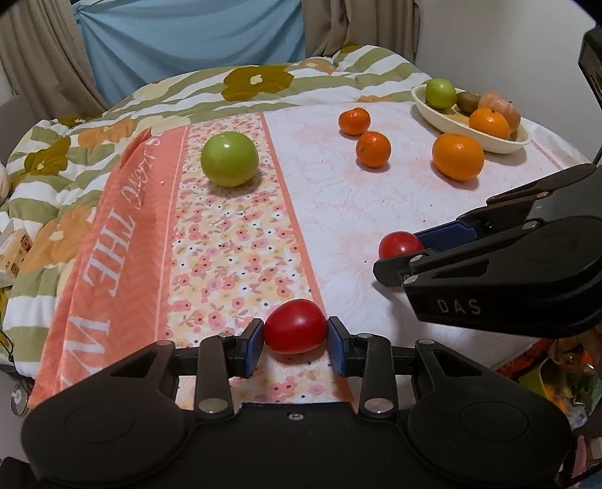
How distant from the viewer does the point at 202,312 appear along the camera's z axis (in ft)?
0.605

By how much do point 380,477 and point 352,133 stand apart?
33.1cm

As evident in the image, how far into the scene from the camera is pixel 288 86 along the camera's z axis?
0.796 m

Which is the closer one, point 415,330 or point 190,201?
point 415,330

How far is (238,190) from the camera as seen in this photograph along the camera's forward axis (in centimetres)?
26.0

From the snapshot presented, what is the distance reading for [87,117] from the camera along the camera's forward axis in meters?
0.987

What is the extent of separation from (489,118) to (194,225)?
37.4 cm

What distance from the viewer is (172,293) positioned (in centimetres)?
19.3

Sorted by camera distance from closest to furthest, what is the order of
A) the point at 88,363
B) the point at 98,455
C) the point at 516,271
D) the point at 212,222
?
the point at 98,455 → the point at 516,271 → the point at 88,363 → the point at 212,222

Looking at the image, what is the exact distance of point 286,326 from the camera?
0.140 meters

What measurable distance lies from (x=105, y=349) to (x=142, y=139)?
0.322m

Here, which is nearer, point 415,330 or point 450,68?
point 415,330

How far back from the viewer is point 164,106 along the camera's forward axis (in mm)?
830

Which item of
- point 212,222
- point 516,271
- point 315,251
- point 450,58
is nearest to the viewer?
point 516,271

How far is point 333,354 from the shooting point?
128 millimetres

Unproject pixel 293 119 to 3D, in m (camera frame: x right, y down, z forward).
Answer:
(-0.004, -0.193, 0.346)

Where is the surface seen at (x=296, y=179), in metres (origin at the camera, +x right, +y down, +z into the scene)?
(0.000, -0.080, 0.264)

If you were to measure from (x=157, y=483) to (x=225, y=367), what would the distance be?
4.9cm

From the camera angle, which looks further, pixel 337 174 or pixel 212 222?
pixel 337 174

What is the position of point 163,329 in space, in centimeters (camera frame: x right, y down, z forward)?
(-9.0, 4.6, 17.3)

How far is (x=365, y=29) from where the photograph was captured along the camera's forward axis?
98.3 centimetres

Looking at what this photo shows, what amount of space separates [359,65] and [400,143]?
1.004 m
